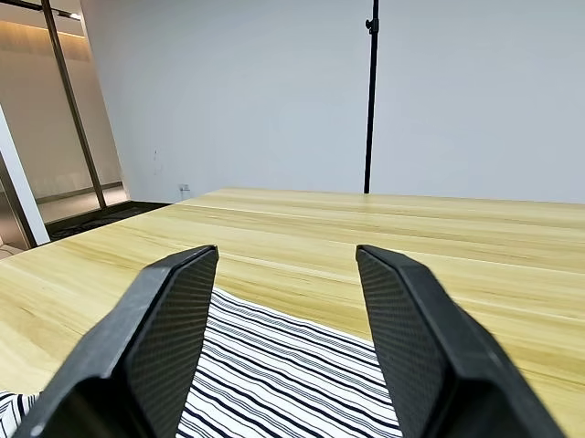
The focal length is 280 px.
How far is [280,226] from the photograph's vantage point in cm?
64.0

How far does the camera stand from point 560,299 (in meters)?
0.324

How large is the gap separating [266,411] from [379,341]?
18.8cm

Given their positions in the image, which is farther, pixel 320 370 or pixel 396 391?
pixel 320 370

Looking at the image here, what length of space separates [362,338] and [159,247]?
1.438 feet

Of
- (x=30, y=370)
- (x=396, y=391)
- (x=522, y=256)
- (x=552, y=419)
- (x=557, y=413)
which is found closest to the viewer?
(x=552, y=419)

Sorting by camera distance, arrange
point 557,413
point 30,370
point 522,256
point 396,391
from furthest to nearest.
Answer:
point 522,256, point 30,370, point 557,413, point 396,391

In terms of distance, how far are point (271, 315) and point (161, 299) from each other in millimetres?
284

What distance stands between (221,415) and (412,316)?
0.225 metres

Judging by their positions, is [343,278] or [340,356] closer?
[340,356]

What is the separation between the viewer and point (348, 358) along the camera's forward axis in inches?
10.47

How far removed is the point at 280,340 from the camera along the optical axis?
0.964 feet

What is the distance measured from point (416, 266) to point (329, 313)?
27.5 centimetres

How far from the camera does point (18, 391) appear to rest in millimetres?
264

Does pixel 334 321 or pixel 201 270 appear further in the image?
pixel 334 321

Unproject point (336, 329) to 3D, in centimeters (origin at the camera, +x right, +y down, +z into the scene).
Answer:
(5.0, 10.4, 30.4)

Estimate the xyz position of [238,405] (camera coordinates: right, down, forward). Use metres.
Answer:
(-0.045, 0.143, 0.233)

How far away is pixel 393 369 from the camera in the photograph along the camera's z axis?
7.3cm

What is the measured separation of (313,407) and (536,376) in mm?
193

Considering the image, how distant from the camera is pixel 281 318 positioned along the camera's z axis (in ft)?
1.070

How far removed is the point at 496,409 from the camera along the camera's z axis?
1.83 inches

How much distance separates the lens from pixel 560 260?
0.405m

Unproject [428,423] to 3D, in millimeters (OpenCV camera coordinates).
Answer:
(29, 40, 59)
